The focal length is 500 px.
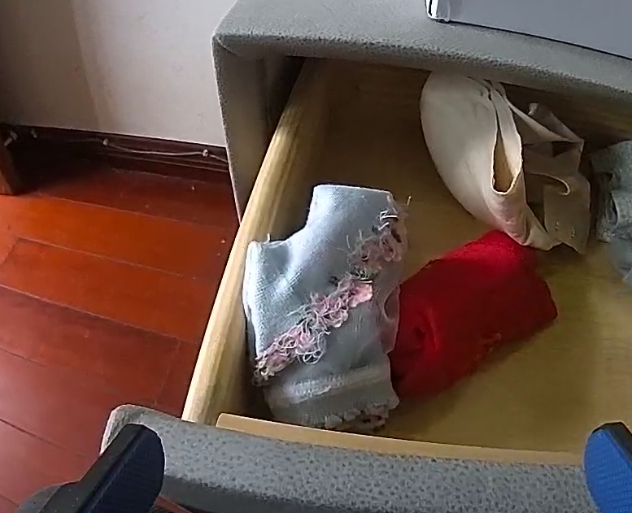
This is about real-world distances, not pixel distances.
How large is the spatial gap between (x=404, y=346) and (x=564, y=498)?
0.099m

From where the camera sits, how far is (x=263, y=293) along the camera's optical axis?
0.193 m

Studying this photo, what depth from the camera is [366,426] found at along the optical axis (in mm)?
207

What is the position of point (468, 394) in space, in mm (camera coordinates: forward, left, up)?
(248, -80, -73)

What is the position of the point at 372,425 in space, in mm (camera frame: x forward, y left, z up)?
(207, -23, -73)

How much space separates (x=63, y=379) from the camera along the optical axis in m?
0.698

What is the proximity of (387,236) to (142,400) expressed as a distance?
1.937 feet

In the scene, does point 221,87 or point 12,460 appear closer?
point 221,87

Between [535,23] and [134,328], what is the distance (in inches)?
27.76

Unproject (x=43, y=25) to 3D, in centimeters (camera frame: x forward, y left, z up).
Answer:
(75.3, 51.0, 42.3)

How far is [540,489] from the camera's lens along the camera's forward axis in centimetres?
11.8

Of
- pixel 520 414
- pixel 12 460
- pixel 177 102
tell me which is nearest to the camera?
pixel 520 414

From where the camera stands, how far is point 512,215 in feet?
0.824

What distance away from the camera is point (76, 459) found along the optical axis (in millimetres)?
622

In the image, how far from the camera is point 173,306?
30.67 inches

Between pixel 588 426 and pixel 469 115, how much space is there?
7.69 inches

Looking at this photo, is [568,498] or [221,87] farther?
[221,87]

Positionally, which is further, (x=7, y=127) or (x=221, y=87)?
(x=7, y=127)

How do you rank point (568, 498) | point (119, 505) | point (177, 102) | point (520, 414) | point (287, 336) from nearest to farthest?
point (119, 505), point (568, 498), point (287, 336), point (520, 414), point (177, 102)

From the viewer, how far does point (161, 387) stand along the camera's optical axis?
0.694 metres

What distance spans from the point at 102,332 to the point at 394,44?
0.687 meters

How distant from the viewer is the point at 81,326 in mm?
755

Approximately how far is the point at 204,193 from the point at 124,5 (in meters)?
0.382
